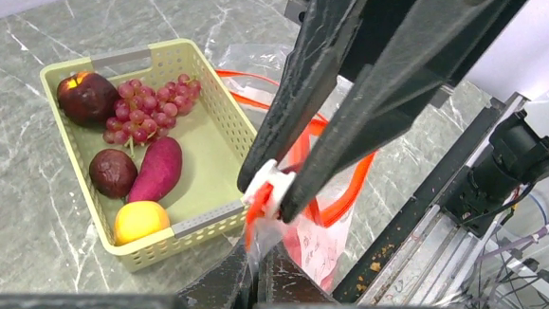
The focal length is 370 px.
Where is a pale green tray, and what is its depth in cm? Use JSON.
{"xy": [225, 151], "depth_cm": 54.7}
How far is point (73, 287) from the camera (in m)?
0.410
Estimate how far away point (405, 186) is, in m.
0.572
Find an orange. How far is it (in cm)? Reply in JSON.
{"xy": [140, 218], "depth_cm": 40.7}
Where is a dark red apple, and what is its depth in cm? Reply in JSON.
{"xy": [87, 97], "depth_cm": 46.3}
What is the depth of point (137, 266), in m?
0.423
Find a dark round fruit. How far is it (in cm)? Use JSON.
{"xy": [113, 171], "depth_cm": 44.6}
